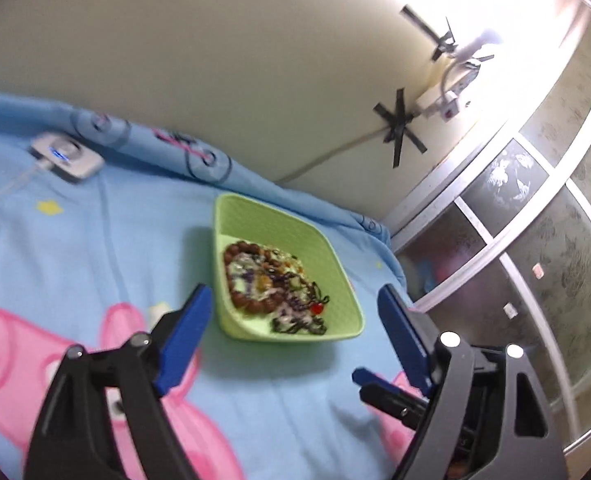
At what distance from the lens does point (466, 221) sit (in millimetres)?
578

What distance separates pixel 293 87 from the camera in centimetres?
30.0

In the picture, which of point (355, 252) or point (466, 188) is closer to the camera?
point (355, 252)

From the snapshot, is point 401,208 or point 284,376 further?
point 401,208

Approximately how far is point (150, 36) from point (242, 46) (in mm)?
110

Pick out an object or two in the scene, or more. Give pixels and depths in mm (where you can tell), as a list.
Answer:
- light green plastic tray [335, 266]: 327 mm
- cable [21, 178]
- power strip [442, 103]: 331 mm
- glass-door cabinet [535, 233]

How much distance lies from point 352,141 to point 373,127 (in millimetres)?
49

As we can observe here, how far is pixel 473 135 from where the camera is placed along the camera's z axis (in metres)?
0.521

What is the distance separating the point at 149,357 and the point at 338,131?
41.1 cm

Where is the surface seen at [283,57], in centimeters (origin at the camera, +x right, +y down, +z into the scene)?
(-1.5, -22.8, 25.8)

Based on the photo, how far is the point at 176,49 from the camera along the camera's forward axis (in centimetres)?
19.8

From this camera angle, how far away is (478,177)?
54.6 cm

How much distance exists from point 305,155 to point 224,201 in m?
0.196

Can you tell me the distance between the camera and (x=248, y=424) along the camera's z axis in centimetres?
16.3

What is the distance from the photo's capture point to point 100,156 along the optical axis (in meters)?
0.221

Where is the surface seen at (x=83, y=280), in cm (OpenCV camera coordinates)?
(-16.9, 3.6, 14.8)

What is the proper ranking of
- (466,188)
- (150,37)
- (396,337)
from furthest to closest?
(466,188) > (150,37) > (396,337)

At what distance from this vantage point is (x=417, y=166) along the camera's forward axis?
0.563m
